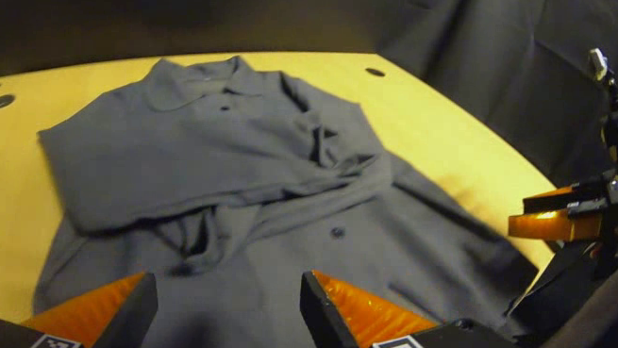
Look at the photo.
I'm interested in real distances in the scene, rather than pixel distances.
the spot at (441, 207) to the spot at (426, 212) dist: 0.022 metres
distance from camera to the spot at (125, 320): 0.084 metres
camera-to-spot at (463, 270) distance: 0.268 metres
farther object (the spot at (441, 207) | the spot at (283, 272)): the spot at (441, 207)
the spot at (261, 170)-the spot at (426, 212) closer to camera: the spot at (261, 170)
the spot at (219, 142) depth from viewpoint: 0.298 metres
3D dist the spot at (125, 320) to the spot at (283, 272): 0.165 metres
